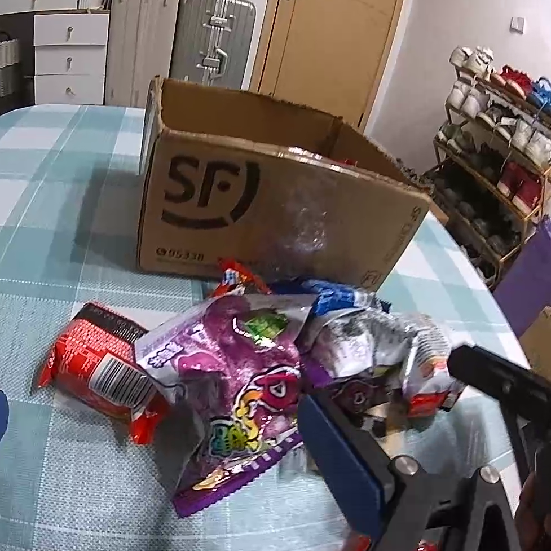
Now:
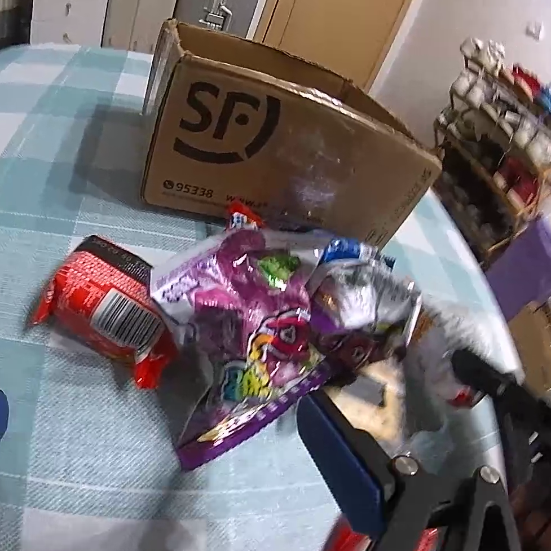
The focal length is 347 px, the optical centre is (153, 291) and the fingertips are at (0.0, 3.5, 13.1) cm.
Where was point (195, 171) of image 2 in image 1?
[184, 238]
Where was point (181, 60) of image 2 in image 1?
[159, 136]
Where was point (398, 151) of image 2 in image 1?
[384, 196]
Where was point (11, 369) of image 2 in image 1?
[20, 428]
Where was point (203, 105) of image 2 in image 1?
[185, 177]
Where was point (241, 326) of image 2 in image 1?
[225, 387]
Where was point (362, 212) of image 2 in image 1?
[355, 258]
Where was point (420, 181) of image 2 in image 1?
[410, 220]
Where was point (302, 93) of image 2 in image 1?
[282, 154]
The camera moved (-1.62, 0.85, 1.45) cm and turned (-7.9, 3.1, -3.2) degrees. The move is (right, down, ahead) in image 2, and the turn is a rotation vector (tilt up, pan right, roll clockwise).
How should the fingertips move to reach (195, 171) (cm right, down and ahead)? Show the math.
Same point in image 1: (184, 238)
Lens distortion: too large to triangulate
Estimated depth ≈ 24.5 cm
Right of the camera ≈ 3.1 cm
Down from the camera ≈ -8.9 cm
Offset = (right, down, depth) - fingertips = (3.1, -8.9, 24.5) - (0.0, 3.5, 13.1) = (3.1, -12.4, 11.4) cm
Would closing now pinch that exact spot? no
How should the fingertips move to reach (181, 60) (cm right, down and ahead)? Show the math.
Same point in image 1: (159, 136)
Lens distortion: too large to triangulate
Estimated depth ≈ 18.3 cm
Right of the camera ≈ 1.7 cm
Down from the camera ≈ -14.6 cm
Offset = (right, down, depth) - fingertips = (1.7, -14.6, 18.3) - (0.0, 3.5, 13.1) = (1.7, -18.1, 5.2) cm
Would closing now pinch that exact spot? no
